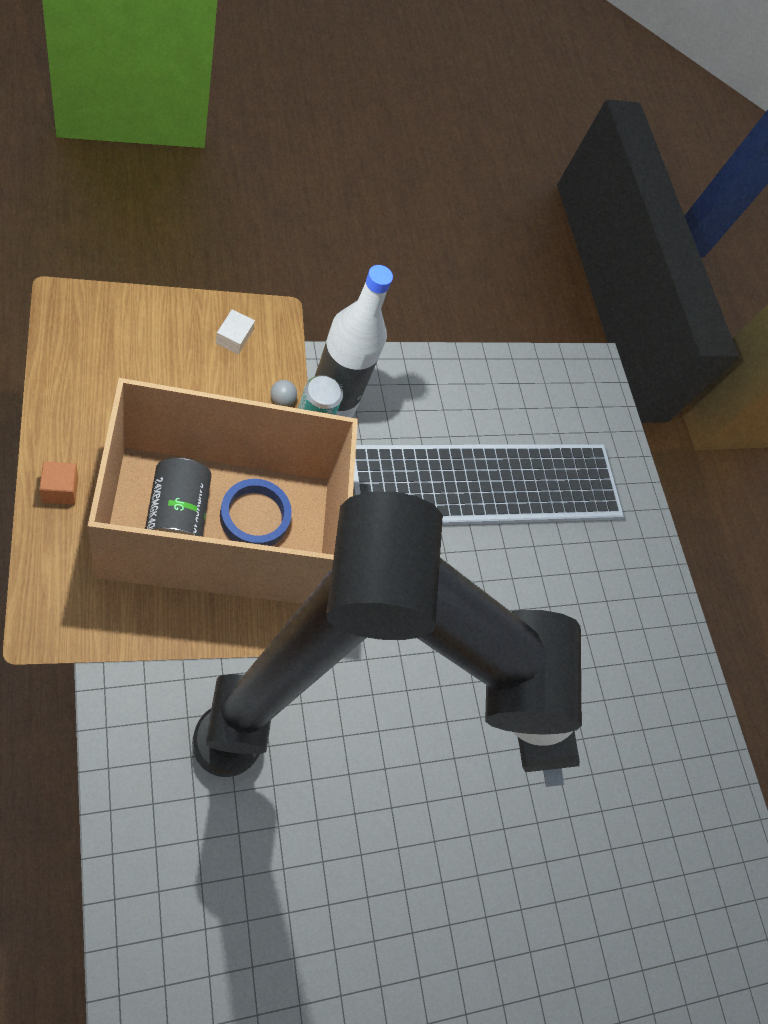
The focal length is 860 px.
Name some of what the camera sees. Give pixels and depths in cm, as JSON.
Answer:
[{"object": "block", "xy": [235, 331], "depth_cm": 128.8}]

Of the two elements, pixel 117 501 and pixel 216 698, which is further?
pixel 117 501

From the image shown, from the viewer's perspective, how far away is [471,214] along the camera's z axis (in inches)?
102.33

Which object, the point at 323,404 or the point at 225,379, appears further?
the point at 225,379

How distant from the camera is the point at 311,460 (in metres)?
1.202

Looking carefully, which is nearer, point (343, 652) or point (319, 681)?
point (343, 652)

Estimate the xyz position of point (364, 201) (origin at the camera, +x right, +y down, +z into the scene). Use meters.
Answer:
(-0.057, -0.911, 2.509)

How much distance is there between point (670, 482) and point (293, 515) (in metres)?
1.477

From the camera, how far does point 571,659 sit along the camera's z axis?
57.9cm

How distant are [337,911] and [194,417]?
2.083ft

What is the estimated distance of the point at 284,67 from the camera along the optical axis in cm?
265.7

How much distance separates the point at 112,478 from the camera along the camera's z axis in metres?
1.087

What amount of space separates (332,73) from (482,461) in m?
1.928

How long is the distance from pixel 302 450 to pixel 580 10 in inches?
110.80

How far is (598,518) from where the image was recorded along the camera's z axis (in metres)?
1.341

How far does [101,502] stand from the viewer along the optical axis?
1005 mm

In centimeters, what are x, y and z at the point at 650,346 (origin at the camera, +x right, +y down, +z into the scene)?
(72.3, -44.9, 232.1)

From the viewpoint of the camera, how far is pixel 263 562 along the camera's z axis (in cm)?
103.6
